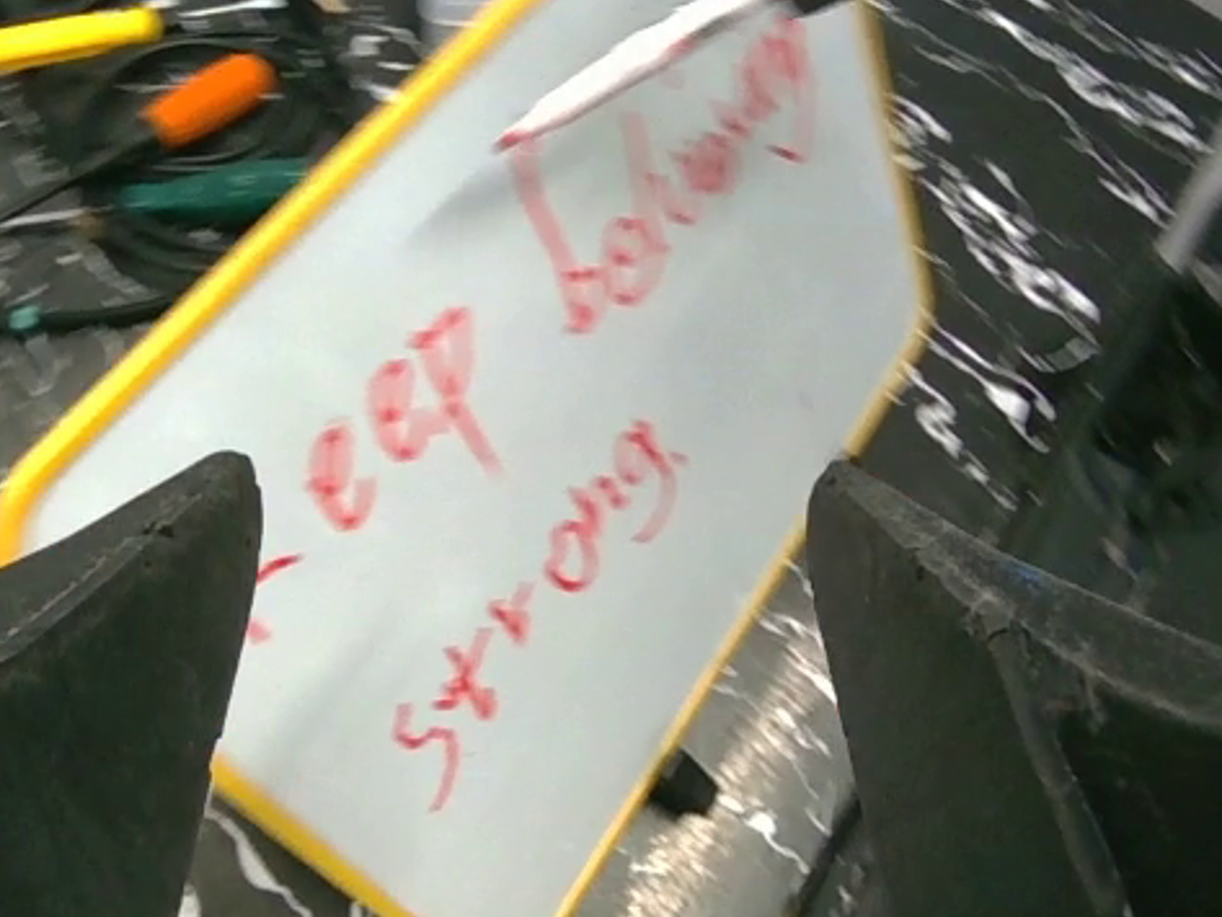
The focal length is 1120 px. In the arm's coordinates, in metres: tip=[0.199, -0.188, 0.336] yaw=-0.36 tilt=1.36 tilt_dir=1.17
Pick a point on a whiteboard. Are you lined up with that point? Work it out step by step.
Whiteboard: pixel (538, 360)
Spot straight below the gripper: (416, 704)
Error right in the picture ≈ 0.028 m
Error up in the picture ≈ 0.092 m
Picture right, in the arm's axes = (cos(yaw), sin(yaw)) = (cos(-0.36), sin(-0.36)) = (0.936, -0.352)
Picture up, in the arm's axes = (-sin(yaw), cos(yaw)) = (0.352, 0.936)
Move = error right × picture right + error up × picture up = 0.028 × (0.936, -0.352) + 0.092 × (0.352, 0.936) = (0.059, 0.076) m
Target = tip + move = (0.199, -0.188) + (0.059, 0.076) = (0.258, -0.112) m
Length of the move = √(0.059² + 0.076²) = 0.096 m
Lined up (within 0.02 m)? 0.096 ≥ 0.02, so no
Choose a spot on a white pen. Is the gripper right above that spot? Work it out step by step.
White pen: pixel (636, 58)
Spot straight below the gripper: (416, 704)
Error right in the picture ≈ 0.032 m
Error up in the picture ≈ 0.117 m
Picture right, in the arm's axes = (cos(yaw), sin(yaw)) = (cos(-0.36), sin(-0.36)) = (0.936, -0.352)
Picture up, in the arm's axes = (-sin(yaw), cos(yaw)) = (0.352, 0.936)
Move = error right × picture right + error up × picture up = 0.032 × (0.936, -0.352) + 0.117 × (0.352, 0.936) = (0.071, 0.098) m
Target = tip + move = (0.199, -0.188) + (0.071, 0.098) = (0.270, -0.090) m
Length of the move = √(0.071² + 0.098²) = 0.121 m
Lined up (within 0.02 m)? 0.121 ≥ 0.02, so no
